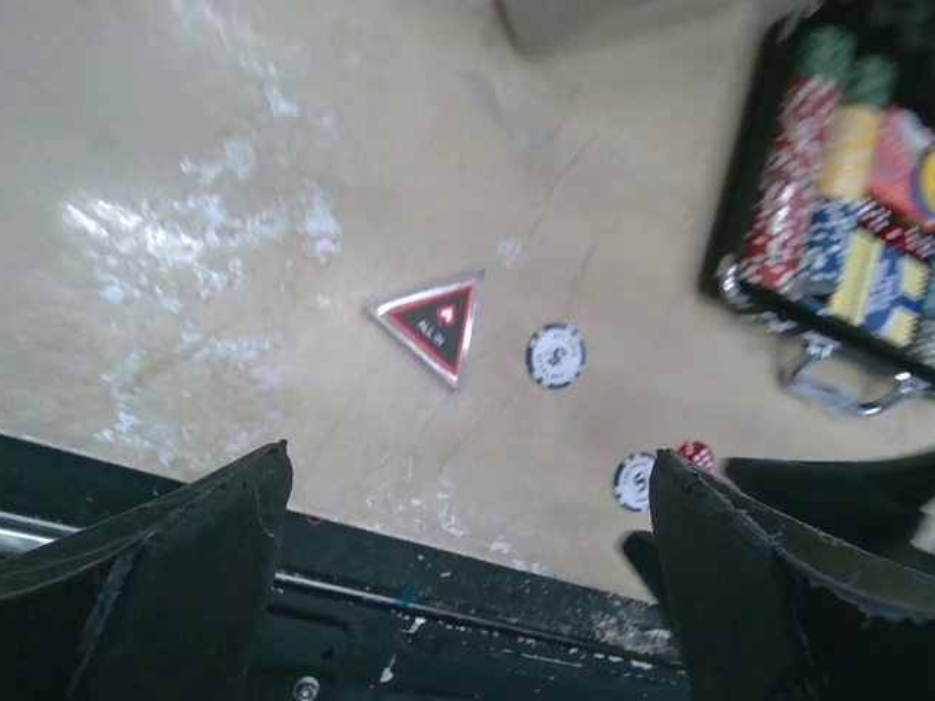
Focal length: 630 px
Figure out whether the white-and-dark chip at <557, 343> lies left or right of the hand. Hmm, right.
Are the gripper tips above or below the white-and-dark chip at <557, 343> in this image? The gripper tips appear below the white-and-dark chip at <557, 343> in the image.
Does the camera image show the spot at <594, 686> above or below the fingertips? The spot at <594, 686> appears below the fingertips in the camera image.
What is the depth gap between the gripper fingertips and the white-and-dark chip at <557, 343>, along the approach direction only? 18.4 cm more.
